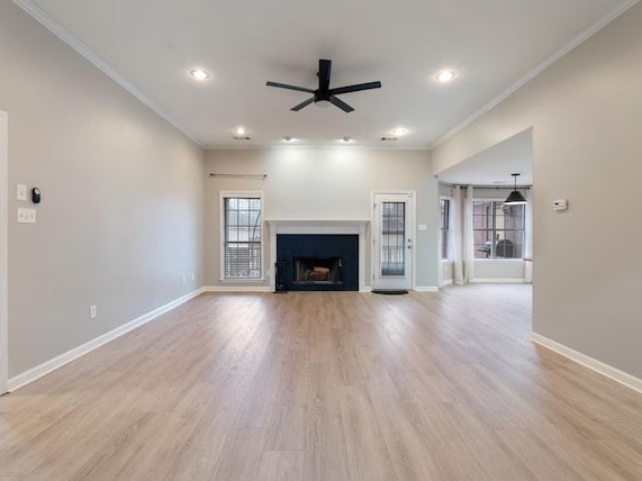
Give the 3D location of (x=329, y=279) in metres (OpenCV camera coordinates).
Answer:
(0.18, 0.80, 6.26)

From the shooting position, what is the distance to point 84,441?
161 cm

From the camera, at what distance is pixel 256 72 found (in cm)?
325

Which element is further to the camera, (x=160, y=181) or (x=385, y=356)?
(x=160, y=181)

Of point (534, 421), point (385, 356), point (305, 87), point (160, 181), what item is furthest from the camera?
point (160, 181)

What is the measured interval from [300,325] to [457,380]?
6.35 feet

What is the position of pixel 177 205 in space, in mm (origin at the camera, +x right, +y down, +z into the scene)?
(-2307, -566, 4813)

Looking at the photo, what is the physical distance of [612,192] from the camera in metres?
2.43

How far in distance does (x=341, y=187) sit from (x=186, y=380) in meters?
4.60

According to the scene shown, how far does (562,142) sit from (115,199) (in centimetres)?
458

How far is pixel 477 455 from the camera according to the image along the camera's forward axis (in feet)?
5.01

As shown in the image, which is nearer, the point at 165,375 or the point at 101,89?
the point at 165,375

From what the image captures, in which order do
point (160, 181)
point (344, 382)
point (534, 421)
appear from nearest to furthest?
point (534, 421) < point (344, 382) < point (160, 181)

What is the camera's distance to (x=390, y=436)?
1.66m

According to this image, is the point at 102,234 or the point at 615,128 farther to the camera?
the point at 102,234

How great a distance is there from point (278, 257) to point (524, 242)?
20.9ft

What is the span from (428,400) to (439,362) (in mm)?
718

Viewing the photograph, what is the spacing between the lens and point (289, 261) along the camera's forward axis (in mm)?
6064

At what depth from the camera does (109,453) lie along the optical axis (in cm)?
152

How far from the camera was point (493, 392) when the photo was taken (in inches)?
85.0

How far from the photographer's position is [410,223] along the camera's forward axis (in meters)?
6.16

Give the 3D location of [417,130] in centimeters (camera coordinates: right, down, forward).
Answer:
(164, -186, 515)

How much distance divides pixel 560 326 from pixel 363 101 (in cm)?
332
